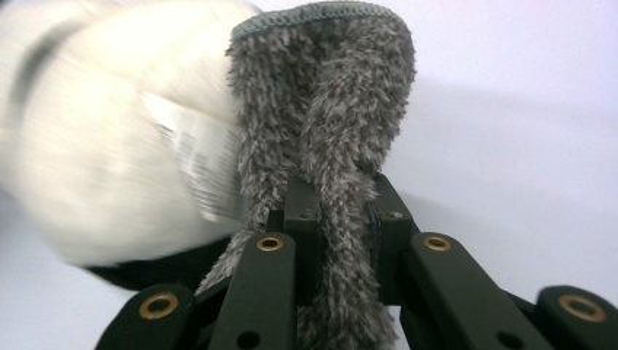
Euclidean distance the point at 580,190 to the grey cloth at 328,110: 17 cm.
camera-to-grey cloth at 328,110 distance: 9 cm.
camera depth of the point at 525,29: 22 cm.
